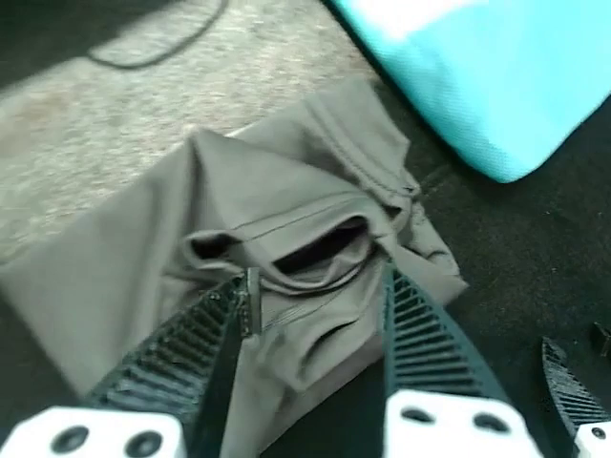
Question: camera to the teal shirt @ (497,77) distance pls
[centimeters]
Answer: Roughly 17.9 cm.

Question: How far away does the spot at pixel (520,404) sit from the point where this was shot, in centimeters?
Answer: Roughly 22.0 cm.

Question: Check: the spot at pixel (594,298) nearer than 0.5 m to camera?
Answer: Yes.

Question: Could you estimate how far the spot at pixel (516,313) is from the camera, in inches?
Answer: Roughly 8.5 in.

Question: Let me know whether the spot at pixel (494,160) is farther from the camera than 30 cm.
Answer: No.

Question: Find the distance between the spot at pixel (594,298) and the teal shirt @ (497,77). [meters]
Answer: Roughly 0.125 m.

